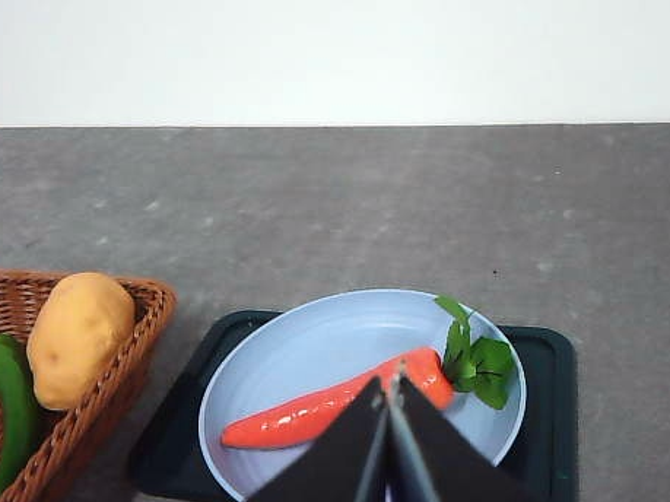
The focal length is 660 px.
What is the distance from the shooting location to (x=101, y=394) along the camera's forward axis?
38.3 cm

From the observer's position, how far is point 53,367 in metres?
0.415

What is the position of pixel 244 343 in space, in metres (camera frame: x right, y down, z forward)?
(-0.060, 0.062, 0.446)

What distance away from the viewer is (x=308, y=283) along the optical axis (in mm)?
545

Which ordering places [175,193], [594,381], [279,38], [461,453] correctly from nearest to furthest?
[461,453] → [594,381] → [175,193] → [279,38]

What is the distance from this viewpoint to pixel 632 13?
641 millimetres

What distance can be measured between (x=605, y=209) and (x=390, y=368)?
29.6 centimetres

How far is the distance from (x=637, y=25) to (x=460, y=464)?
2.213 ft

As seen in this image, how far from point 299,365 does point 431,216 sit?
0.223m

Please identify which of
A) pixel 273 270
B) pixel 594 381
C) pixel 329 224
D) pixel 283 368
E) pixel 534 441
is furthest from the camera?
pixel 329 224

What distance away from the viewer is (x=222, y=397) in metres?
0.414

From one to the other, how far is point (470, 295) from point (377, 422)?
16.00 inches

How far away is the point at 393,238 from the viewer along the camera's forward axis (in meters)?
0.583

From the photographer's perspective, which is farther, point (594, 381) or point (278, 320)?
point (278, 320)

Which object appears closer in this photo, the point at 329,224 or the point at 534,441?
the point at 534,441

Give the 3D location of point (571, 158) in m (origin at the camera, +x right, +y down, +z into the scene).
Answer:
(0.240, -0.095, 0.656)

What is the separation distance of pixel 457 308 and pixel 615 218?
0.237 m

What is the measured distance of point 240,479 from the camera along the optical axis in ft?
1.219

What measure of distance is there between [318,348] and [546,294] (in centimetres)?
17.8

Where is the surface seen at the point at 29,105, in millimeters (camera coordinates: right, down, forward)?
(-404, -193, 921)

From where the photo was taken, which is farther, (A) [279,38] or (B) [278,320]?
(A) [279,38]

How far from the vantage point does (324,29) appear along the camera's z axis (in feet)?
2.442

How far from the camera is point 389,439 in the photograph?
0.113m
